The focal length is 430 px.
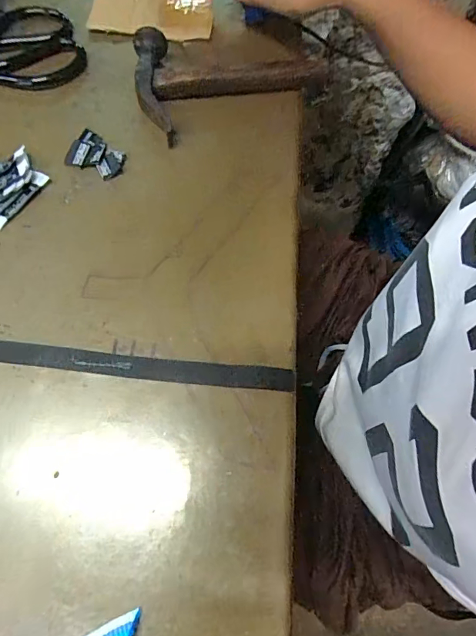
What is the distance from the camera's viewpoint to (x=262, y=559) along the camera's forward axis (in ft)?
0.897

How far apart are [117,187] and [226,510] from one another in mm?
276

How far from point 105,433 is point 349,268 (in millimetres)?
331

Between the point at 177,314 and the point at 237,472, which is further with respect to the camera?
the point at 177,314

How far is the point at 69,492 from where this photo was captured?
28.0 cm

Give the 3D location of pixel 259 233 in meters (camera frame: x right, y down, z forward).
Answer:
(0.016, -0.073, 0.373)

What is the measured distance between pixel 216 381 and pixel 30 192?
22.6cm

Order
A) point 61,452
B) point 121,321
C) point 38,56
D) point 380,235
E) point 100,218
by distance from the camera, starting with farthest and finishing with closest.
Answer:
point 380,235, point 38,56, point 100,218, point 121,321, point 61,452

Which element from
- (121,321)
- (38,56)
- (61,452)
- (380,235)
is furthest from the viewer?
(380,235)

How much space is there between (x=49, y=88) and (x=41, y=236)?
0.554 feet

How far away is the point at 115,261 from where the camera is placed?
34.7 cm

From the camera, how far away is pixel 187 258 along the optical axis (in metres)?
0.356

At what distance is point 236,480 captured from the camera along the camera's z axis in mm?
291

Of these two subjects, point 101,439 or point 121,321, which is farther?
point 121,321

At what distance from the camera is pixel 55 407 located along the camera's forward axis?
0.982ft

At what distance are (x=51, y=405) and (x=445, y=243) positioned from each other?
281 millimetres

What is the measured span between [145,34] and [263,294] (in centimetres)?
27.9

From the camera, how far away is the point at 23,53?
0.423 m

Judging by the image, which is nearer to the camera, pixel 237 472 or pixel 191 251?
pixel 237 472

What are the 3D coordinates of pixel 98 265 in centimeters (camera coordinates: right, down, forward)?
(-11.3, -4.2, 34.4)

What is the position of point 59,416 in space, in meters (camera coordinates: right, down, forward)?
(-0.126, 0.069, 0.297)

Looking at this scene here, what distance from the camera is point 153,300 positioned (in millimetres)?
338

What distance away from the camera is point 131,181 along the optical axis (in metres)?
0.378
